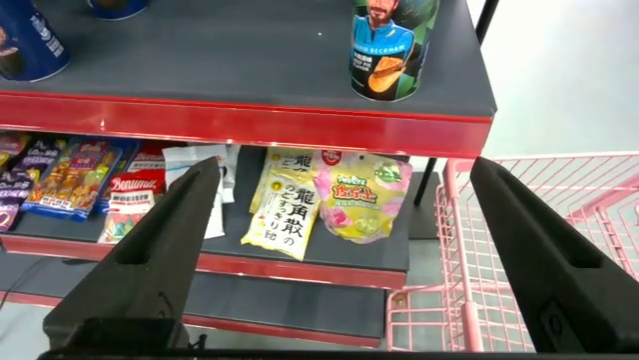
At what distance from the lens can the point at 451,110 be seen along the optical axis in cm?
27.9

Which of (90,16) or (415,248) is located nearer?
(90,16)

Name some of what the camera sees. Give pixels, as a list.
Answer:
- pink wire cart [424,325]

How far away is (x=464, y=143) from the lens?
11.45 inches

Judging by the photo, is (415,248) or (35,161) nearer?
(35,161)

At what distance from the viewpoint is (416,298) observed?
1.098 meters

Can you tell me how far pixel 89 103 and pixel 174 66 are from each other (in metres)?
0.087

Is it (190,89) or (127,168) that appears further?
(127,168)

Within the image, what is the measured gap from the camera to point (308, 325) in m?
0.959

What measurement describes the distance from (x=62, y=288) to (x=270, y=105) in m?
1.166

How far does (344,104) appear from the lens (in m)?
0.285

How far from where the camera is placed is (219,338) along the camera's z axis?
1.039 meters

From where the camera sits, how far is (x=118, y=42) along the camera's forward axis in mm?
360

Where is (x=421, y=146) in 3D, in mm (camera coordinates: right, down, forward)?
(94, -30, 294)

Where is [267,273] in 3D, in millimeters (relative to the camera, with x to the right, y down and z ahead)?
(-101, 189, 666)

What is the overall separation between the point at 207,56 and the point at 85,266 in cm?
107.4

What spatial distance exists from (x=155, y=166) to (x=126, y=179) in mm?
65

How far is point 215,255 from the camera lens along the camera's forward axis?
66.2 cm
